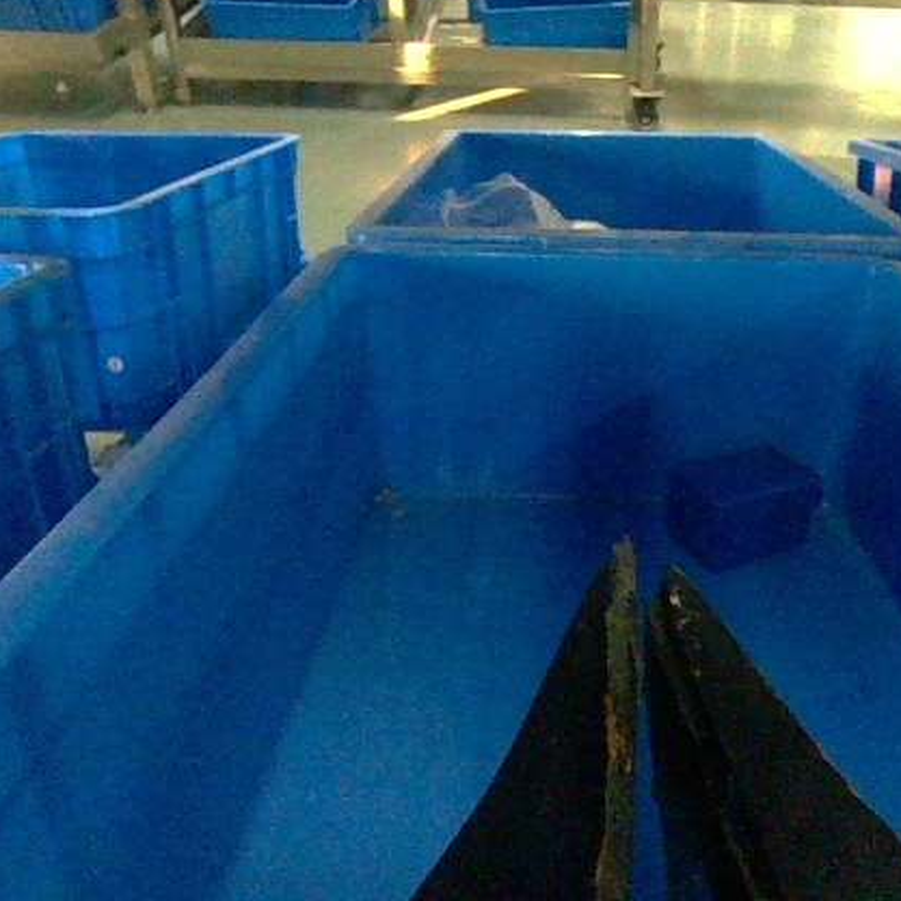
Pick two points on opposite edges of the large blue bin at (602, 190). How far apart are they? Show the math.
Physical size ~ 34.5 cm
Edges: (396, 182), (873, 202)
Size in pixels = sqrt((873 - 396)**2 + (202 - 182)**2) = 477 px
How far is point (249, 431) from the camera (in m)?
0.318
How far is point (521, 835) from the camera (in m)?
0.062
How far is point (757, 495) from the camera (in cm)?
46.4
